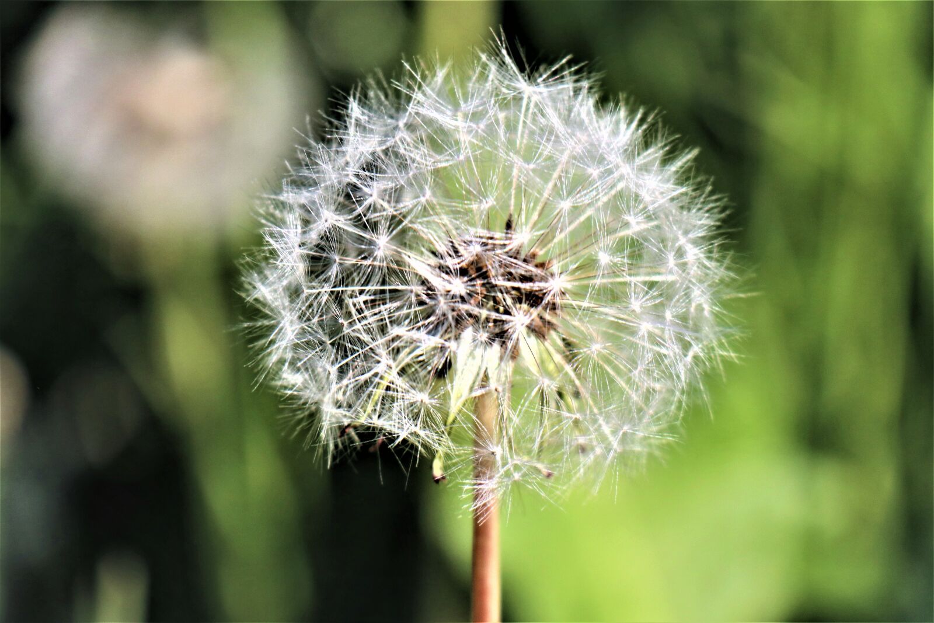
**What's the minimum gripper opening that fits around the seed head center at column 495, row 289? Round it.**
Around 1 cm, I'd say.

**Depth estimate for the white dandelion puff at column 491, row 275, please. Round it.**
9 cm.

**How wide must the gripper open to fit around the white dandelion puff at column 491, row 275? Round it.**
Maybe 4 cm.

